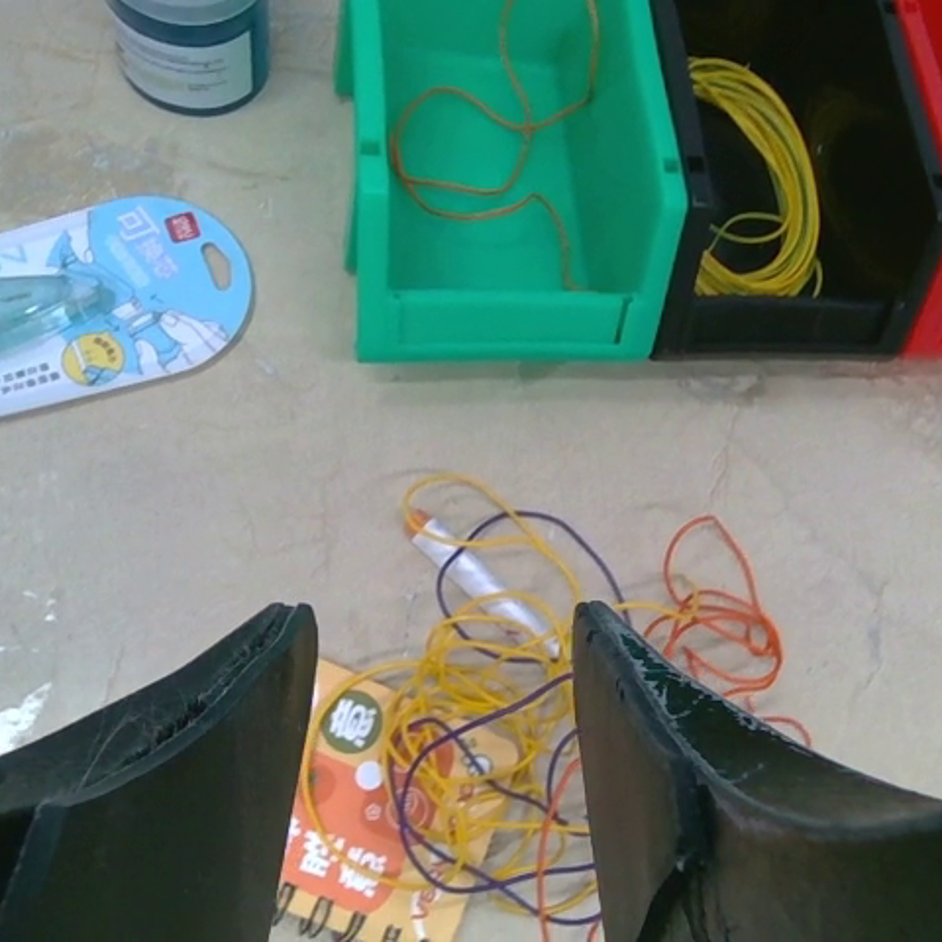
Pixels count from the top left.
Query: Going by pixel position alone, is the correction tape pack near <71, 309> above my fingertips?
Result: yes
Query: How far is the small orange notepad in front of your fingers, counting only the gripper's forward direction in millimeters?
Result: 6
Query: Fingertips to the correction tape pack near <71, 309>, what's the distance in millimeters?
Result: 244
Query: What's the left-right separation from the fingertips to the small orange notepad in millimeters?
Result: 38 to the left
